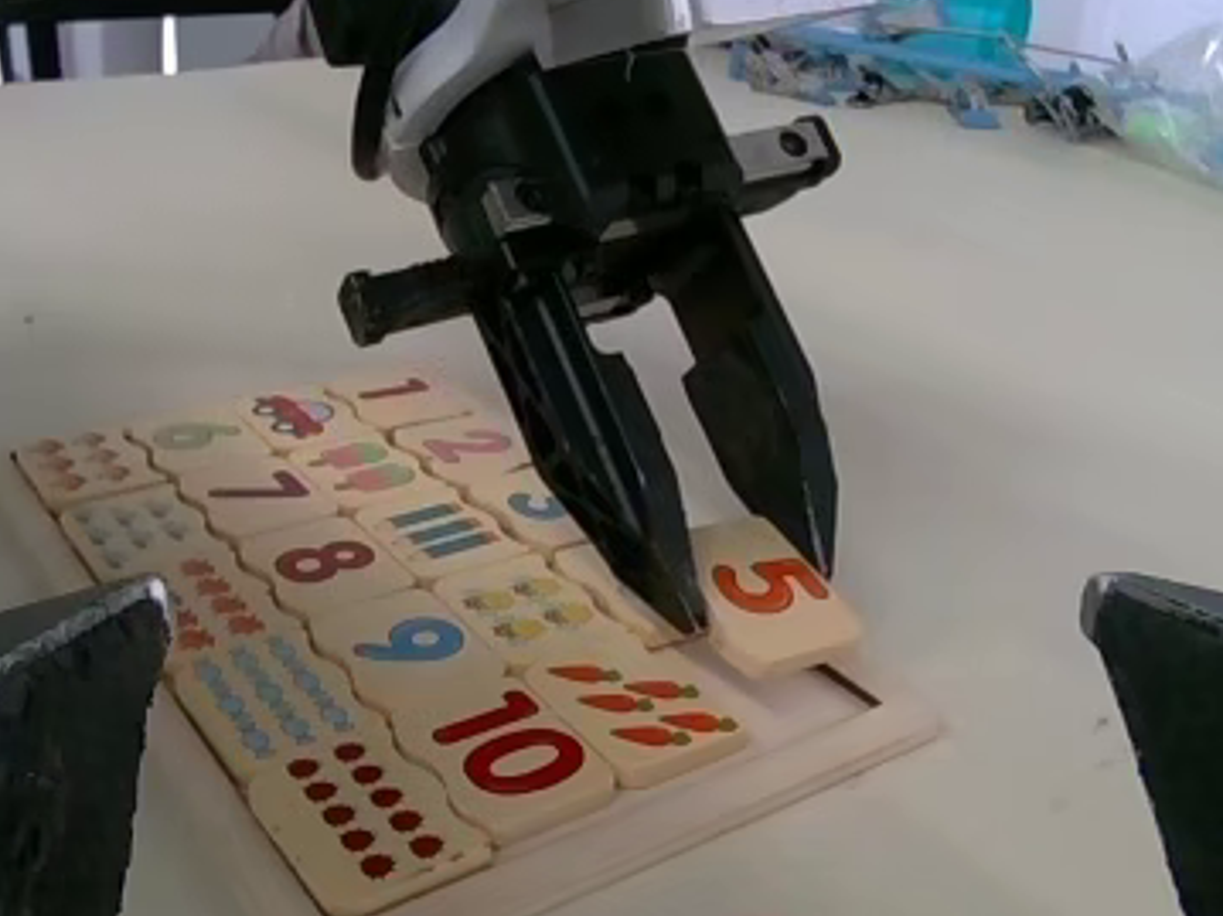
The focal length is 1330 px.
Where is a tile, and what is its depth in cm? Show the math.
Position in the image: (359, 818)
Opposite edges: (296, 870), (435, 777)
Apparent span = √((435 − 296)² + (870 − 777)²) = 167 px
Physical span ≈ 2.8 cm
Distance = focal length × physical span ÷ apparent span = 1330 × 2.8 ÷ 167 = 22.3 cm
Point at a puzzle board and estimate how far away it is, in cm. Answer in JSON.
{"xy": [427, 740], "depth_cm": 23.0}
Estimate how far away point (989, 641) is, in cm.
26.9
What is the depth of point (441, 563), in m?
0.284
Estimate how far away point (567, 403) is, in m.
0.241
